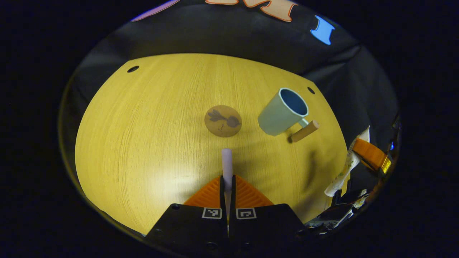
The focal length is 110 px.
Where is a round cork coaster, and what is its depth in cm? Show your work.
Position in the image: (223, 120)
Edge pixels: (205, 122), (241, 120)
Size in pixels = sqrt((241 - 205)**2 + (122 - 120)**2) = 36 px
Physical size ~ 8.3 cm
Depth = focal length * physical size / size in pixels = 110 * 8.3 / 36 = 25.4 cm
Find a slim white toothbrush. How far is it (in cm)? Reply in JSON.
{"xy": [227, 163], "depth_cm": 13.4}
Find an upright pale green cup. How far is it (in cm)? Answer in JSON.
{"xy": [283, 111], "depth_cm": 18.7}
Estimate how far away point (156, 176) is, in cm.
16.5
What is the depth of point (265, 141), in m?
0.25
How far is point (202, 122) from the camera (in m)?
0.24
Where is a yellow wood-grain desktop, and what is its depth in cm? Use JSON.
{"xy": [143, 136], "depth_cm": 19.1}
